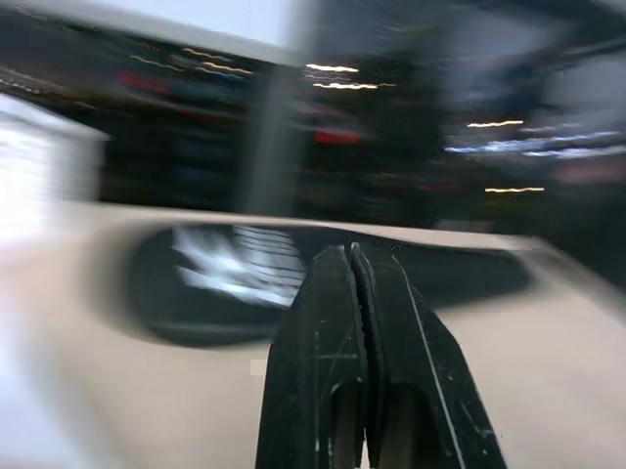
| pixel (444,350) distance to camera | 6.3 cm |
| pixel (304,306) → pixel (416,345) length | 2.1 cm |
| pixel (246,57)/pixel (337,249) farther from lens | pixel (246,57) |
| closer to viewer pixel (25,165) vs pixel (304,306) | pixel (304,306) |
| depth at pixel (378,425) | 6.1 cm |
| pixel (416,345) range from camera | 6.3 cm |
